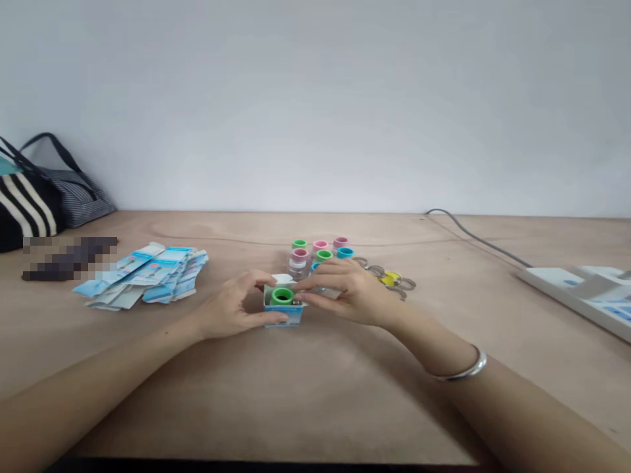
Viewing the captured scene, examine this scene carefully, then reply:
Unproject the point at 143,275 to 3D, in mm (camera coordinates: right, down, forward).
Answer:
(-264, 82, 278)

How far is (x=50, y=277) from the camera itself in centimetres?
28.2

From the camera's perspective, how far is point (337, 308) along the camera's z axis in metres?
0.24

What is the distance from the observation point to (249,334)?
0.902 feet

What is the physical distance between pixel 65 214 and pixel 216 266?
45.3 cm

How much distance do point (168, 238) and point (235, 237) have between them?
163 mm

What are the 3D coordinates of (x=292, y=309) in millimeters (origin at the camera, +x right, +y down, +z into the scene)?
(-30, 117, 258)

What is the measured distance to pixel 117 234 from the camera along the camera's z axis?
432 mm

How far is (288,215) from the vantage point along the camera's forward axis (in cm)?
64.1

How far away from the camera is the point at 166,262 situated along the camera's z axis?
314 mm

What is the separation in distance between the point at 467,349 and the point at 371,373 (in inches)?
4.11

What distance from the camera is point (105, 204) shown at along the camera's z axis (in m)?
0.48

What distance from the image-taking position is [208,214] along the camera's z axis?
565mm

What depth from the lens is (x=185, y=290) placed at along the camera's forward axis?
28.3 centimetres

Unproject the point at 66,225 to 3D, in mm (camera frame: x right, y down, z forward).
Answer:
(-635, -35, 415)

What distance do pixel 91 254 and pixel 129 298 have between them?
22.3cm

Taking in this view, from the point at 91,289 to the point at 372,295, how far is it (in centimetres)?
37.8

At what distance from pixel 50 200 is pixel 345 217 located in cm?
75.9

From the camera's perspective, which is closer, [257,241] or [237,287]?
[237,287]
